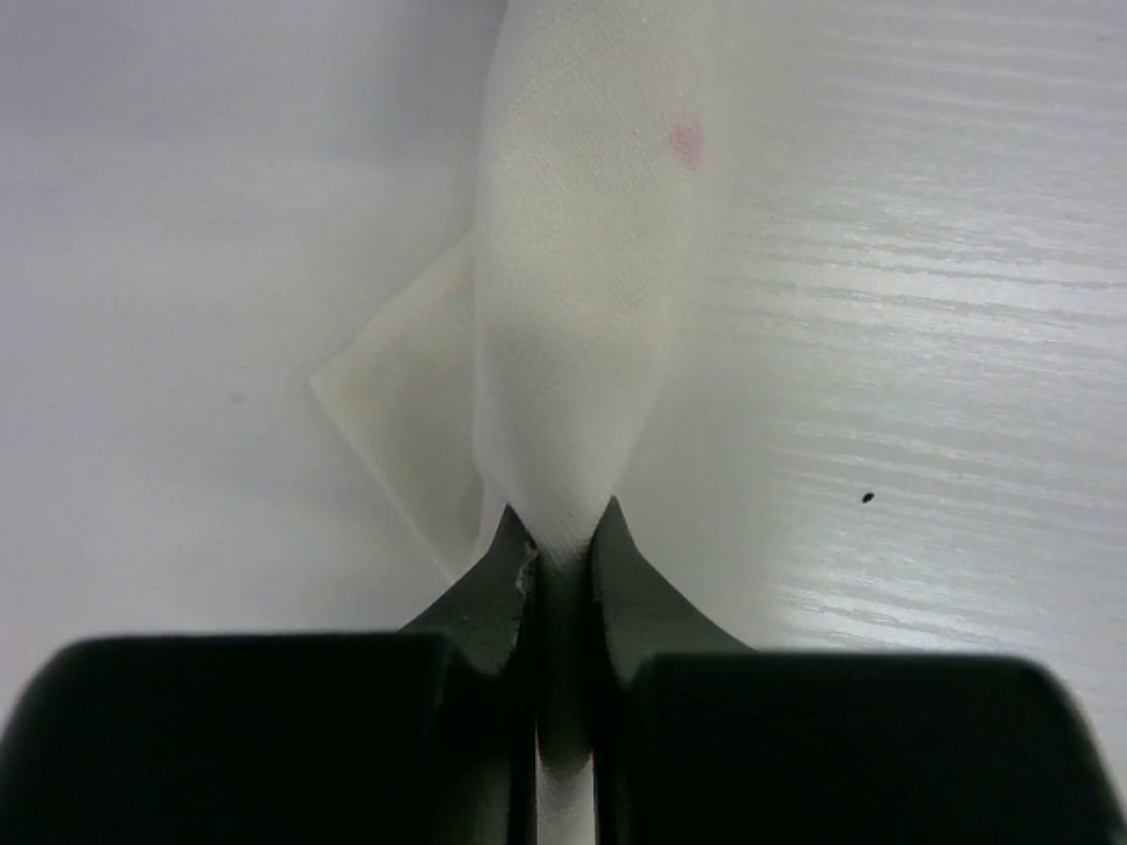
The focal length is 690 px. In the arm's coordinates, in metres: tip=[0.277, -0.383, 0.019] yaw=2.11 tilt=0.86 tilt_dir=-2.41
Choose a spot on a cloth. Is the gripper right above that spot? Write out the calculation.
Cloth: pixel (502, 386)
Going straight down, the gripper lands at: (574, 505)
Error right in the picture: about -0.007 m
Error up in the picture: about 0.027 m
Picture right, in the arm's axes = (cos(yaw), sin(yaw)) = (cos(2.11), sin(2.11)) = (-0.513, 0.858)
Picture up, in the arm's axes = (-sin(yaw), cos(yaw)) = (-0.858, -0.513)
Move = error right * picture right + error up * picture up = -0.007 * (-0.513, 0.858) + 0.027 * (-0.858, -0.513) = (-0.020, -0.020) m
Target = tip + move = (0.277, -0.383) + (-0.020, -0.020) = (0.257, -0.403) m
Length of the move = sqrt((-0.020)^2 + (-0.020)^2) = 0.028 m
Lined up (within 0.02 m)? 0.028 >= 0.02, so no
